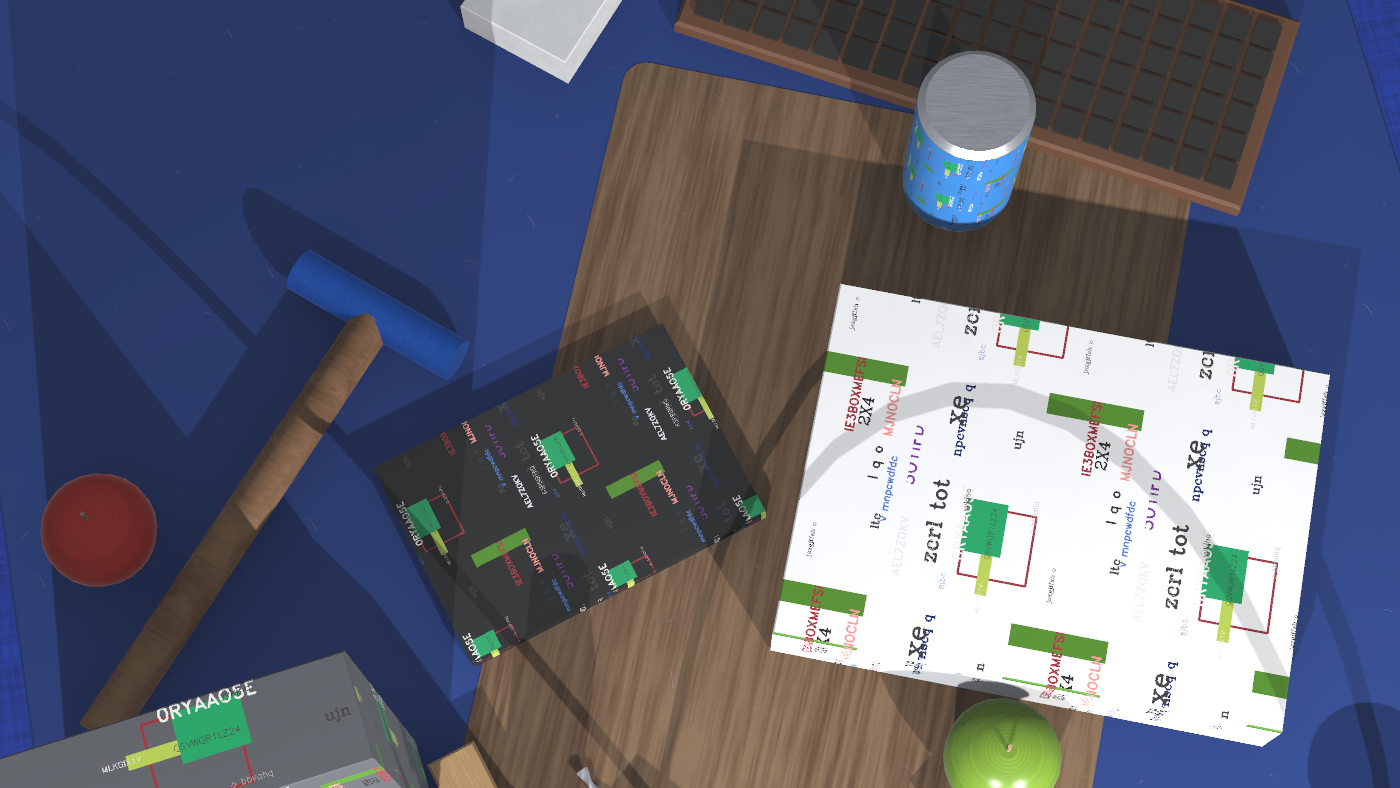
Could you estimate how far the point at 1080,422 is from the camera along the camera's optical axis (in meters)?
1.397

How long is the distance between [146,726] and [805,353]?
0.497 metres

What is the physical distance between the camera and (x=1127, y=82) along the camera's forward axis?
1494 mm

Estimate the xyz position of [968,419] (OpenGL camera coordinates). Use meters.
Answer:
(0.151, -0.014, -1.398)

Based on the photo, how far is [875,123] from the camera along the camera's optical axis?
59.27 inches

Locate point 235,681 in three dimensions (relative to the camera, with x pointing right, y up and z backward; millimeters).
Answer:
(-264, -163, -1412)

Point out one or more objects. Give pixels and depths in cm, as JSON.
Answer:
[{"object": "book", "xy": [569, 494], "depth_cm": 142.9}, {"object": "hammer", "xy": [276, 465], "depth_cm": 142.1}]

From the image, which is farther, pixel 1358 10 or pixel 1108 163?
pixel 1358 10

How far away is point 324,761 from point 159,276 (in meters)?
0.462

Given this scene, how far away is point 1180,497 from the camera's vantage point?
4.542 ft

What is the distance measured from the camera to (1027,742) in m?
1.342

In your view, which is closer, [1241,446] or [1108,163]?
[1241,446]

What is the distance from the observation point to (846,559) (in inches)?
54.15

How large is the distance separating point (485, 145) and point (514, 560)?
0.856 ft

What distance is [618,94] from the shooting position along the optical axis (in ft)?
4.961

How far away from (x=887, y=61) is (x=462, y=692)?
454mm

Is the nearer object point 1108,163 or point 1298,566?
point 1298,566

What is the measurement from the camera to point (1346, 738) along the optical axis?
55.11 inches
